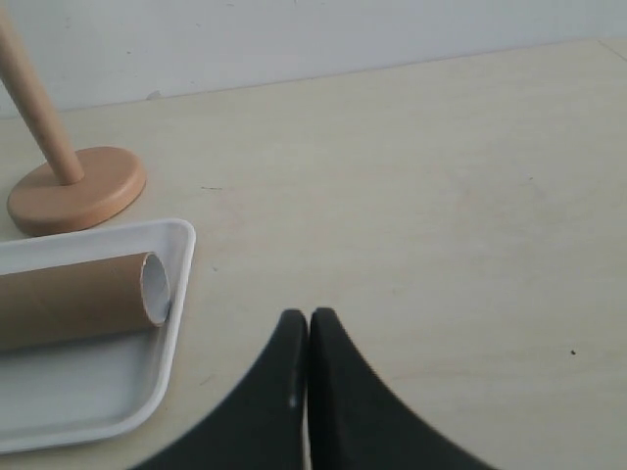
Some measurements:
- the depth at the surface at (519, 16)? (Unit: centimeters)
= 62.0
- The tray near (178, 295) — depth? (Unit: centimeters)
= 35.2
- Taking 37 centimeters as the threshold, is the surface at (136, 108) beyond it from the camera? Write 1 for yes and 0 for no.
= 1
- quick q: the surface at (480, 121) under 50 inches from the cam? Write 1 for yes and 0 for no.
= 1
